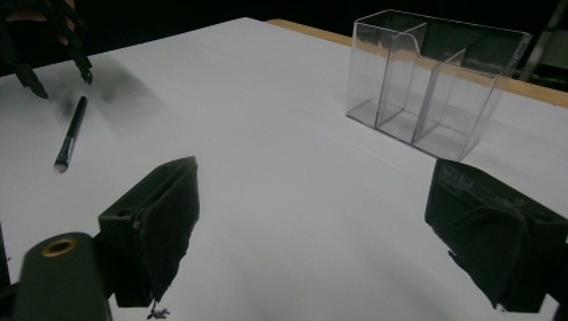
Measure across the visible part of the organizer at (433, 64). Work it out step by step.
Physical size: about 12.4 cm
Edges: (422, 150), (444, 19)
Size in pixels = sqrt((444 - 422)^2 + (150 - 19)^2) = 133 px
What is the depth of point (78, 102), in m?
0.373
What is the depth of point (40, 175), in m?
0.272
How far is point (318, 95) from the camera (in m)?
0.373
